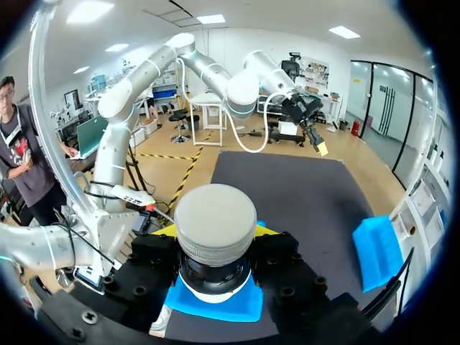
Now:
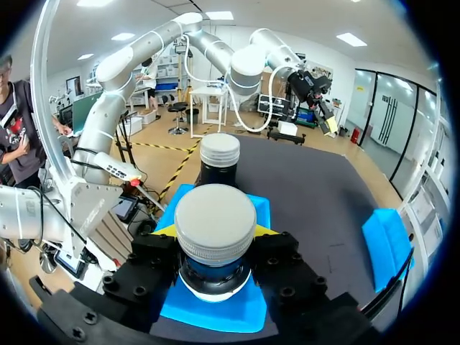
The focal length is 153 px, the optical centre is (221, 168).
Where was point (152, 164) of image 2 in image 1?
[158, 175]
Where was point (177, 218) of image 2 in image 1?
on the gripper
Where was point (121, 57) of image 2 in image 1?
[121, 92]
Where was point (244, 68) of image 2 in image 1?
[240, 99]
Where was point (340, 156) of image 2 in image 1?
[337, 162]
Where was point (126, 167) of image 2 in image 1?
[142, 196]
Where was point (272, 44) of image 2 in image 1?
[265, 68]
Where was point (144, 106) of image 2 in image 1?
[144, 115]
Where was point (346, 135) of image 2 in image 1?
[346, 128]
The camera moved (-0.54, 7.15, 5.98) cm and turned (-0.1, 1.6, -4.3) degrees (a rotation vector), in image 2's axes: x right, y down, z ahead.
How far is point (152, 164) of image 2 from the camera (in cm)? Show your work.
Match in image 1: (158, 175)
Lens distortion: too large to triangulate
Estimated depth ≈ 171.2 cm
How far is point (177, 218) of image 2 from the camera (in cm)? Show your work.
Match in image 1: it moves with the camera, so can't triangulate
Estimated depth ≈ 6.9 cm
